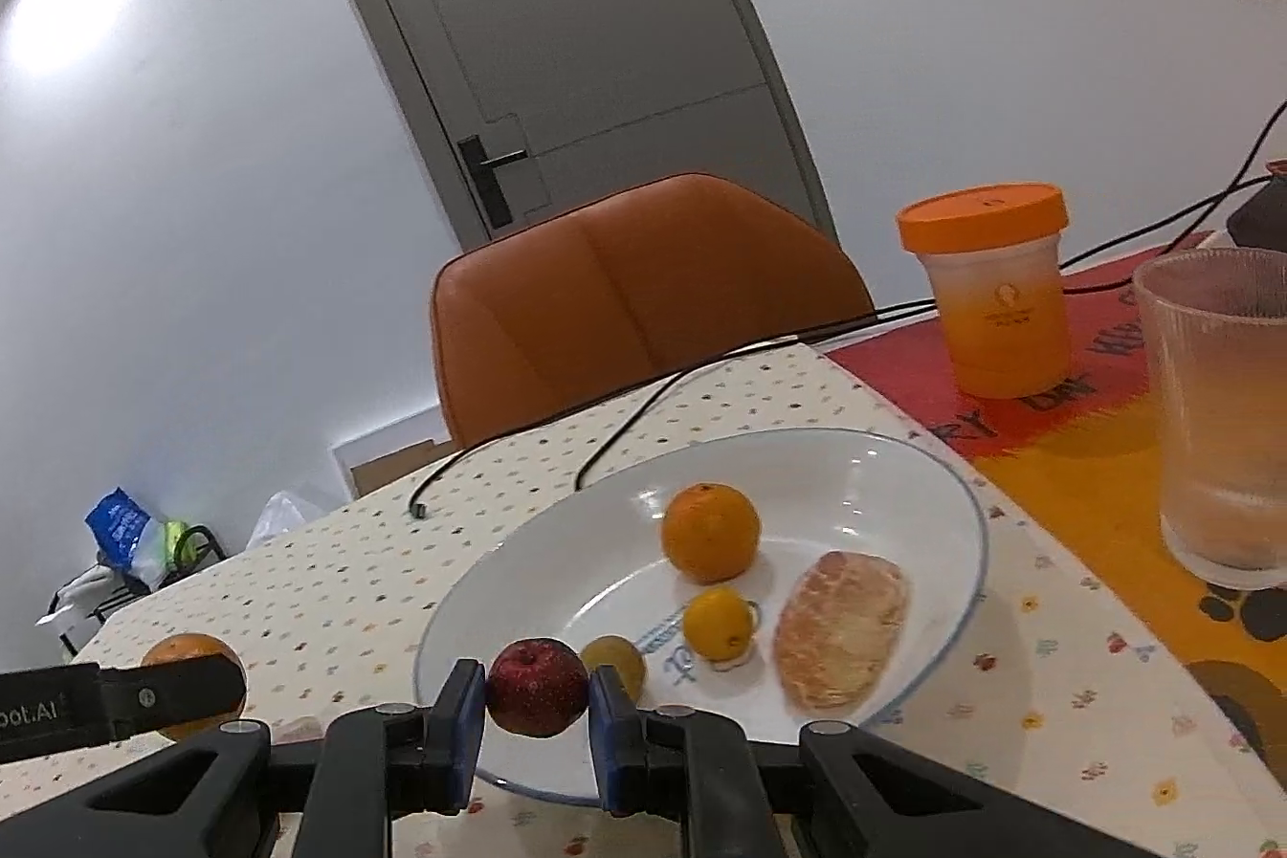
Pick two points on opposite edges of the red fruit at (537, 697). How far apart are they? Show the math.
Actual size ≈ 1.9 cm
Edge pixels: (537, 638), (537, 737)
Size in the image = 737 − 638 = 99 px
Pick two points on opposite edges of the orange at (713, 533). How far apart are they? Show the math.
Actual size ≈ 4.0 cm
Edge pixels: (661, 533), (759, 533)
Size in the image = 759 − 661 = 98 px
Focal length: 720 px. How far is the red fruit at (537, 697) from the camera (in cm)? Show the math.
Depth = focal length × actual size / size in the image = 720 × 1.9 / 99 = 13.8 cm
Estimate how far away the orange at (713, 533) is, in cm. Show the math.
Depth = focal length × actual size / size in the image = 720 × 4.0 / 98 = 29.4 cm
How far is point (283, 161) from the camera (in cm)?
155.5
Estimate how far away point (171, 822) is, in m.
0.06
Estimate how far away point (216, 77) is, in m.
1.45
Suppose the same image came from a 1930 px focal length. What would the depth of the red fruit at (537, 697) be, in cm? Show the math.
Depth = focal length × actual size / size in the image = 1930 × 1.9 / 99 = 37.0 cm
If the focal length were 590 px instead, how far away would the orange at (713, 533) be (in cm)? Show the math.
Depth = focal length × actual size / size in the image = 590 × 4.0 / 98 = 24.1 cm
